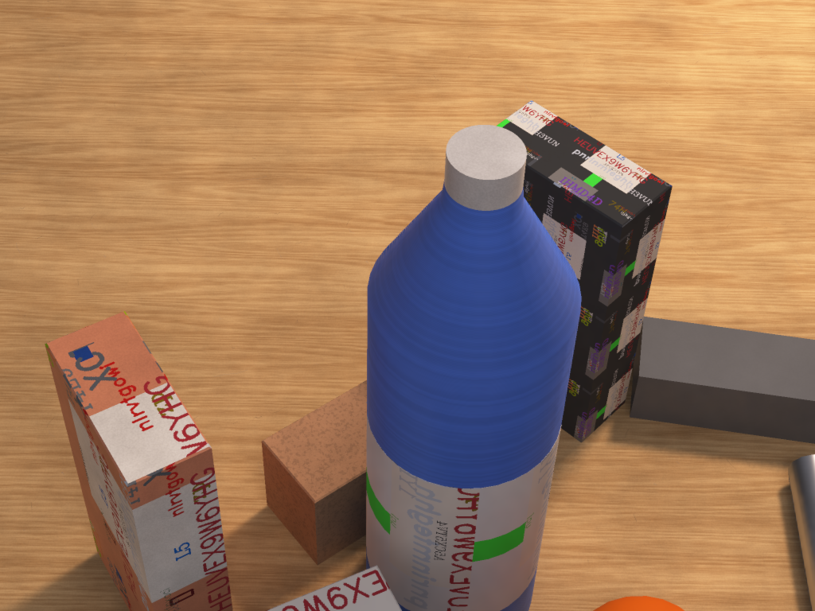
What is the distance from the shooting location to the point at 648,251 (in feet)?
2.479

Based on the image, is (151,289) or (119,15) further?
(119,15)

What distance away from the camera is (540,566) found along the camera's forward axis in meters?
0.790

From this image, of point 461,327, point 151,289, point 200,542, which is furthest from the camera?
point 151,289

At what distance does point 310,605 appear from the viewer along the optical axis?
26.52 inches

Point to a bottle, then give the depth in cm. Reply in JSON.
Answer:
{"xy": [466, 386], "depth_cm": 58.3}

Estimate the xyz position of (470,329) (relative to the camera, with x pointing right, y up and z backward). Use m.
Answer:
(0.024, -0.009, -0.571)

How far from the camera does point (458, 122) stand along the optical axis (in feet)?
3.356

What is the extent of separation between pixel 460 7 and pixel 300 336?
340 mm

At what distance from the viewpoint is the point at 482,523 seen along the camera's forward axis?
0.659 meters

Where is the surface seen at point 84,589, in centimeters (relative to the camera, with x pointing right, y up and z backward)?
(-16.9, -14.9, -77.5)

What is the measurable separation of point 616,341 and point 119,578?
288mm

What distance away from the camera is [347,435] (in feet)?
2.524

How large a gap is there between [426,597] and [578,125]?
1.394 ft

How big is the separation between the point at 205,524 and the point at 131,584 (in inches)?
3.18

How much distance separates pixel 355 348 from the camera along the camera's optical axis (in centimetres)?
88.7

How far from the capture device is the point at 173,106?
1.027 meters
